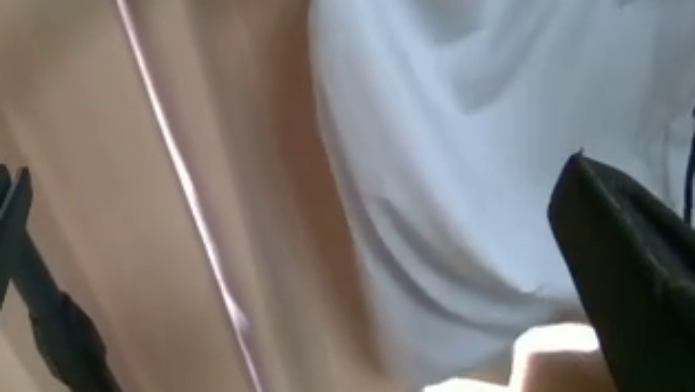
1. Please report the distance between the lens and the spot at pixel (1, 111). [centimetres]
From the viewpoint of this photo, the spot at pixel (1, 111) is 52.9 centimetres away.
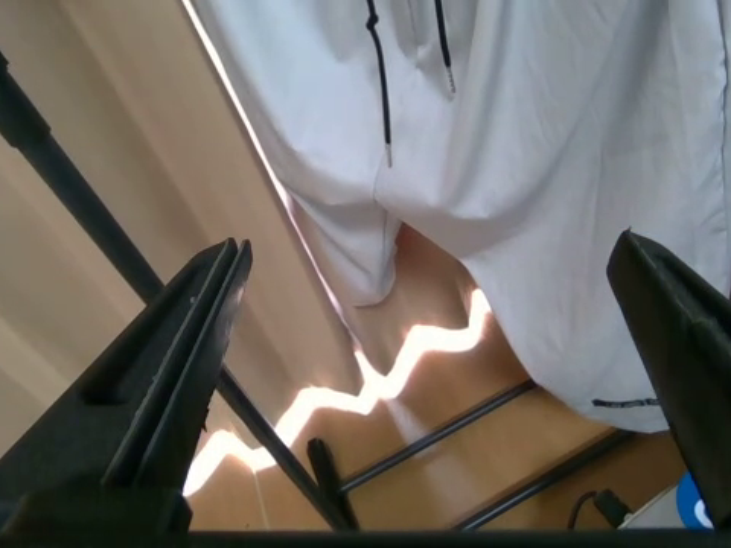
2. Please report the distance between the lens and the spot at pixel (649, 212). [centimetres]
From the viewpoint of this photo, the spot at pixel (649, 212) is 28.8 centimetres away.
